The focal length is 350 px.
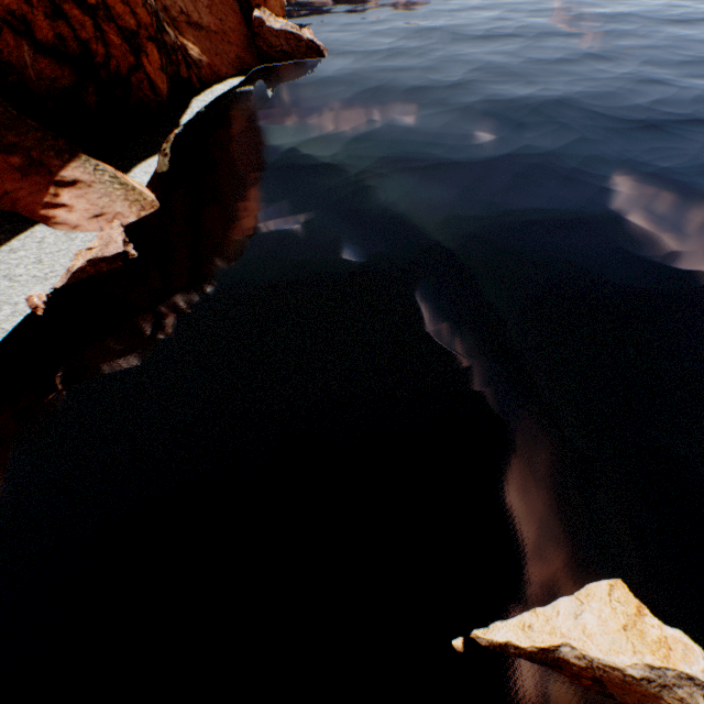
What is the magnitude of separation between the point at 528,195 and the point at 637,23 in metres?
36.0

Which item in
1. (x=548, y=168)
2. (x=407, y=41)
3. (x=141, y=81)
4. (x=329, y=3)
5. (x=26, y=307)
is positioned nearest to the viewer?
(x=26, y=307)

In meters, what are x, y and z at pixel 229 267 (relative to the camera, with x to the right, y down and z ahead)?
(-4.10, -2.81, 11.77)

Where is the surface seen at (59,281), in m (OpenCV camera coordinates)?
(-9.52, -2.31, 11.48)

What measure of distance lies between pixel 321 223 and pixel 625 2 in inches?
2081

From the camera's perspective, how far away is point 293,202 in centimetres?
1428

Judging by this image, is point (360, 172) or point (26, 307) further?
point (360, 172)

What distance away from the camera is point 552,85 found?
22453 mm

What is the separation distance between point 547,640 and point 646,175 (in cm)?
1824

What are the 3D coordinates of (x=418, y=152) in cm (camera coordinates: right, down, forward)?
(319, -956, 1686)

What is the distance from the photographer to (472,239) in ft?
41.1

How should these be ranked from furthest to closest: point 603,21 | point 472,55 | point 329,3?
point 329,3 → point 603,21 → point 472,55

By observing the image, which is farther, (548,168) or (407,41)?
(407,41)

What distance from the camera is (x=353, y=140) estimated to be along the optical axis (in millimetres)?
17797

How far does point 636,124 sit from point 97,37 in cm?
2719

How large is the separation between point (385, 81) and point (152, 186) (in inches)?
686

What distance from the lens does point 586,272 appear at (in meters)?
11.4

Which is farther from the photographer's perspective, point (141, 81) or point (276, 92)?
point (276, 92)

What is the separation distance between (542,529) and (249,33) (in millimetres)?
34900

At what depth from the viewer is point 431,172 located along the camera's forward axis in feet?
51.4

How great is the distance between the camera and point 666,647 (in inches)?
202

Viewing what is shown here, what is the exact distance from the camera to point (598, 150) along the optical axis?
16750 millimetres

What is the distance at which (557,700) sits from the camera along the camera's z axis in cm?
531
